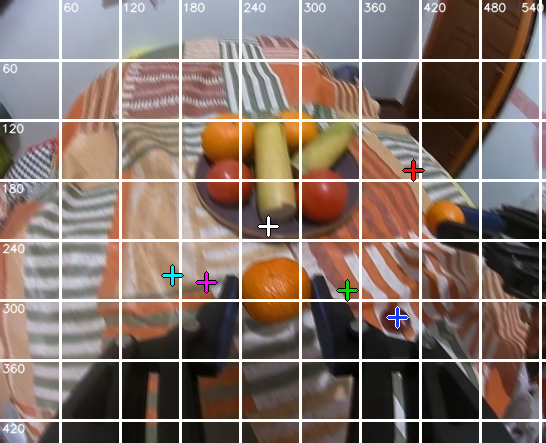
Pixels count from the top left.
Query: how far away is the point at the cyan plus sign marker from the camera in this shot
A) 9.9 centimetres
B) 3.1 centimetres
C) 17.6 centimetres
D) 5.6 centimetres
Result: C) 17.6 centimetres
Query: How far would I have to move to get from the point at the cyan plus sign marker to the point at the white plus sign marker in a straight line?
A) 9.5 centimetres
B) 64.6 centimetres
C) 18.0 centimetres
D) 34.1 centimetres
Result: A) 9.5 centimetres
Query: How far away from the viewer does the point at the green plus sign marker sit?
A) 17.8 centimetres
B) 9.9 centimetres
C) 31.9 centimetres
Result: A) 17.8 centimetres
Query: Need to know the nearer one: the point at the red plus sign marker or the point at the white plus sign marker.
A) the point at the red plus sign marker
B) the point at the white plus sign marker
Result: B) the point at the white plus sign marker
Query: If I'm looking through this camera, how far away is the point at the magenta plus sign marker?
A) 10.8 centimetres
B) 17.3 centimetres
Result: B) 17.3 centimetres
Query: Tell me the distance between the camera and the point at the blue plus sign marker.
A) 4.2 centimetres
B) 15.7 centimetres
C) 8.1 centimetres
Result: B) 15.7 centimetres
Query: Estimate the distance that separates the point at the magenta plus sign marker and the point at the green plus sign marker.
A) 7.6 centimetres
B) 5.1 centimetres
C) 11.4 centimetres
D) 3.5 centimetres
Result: C) 11.4 centimetres
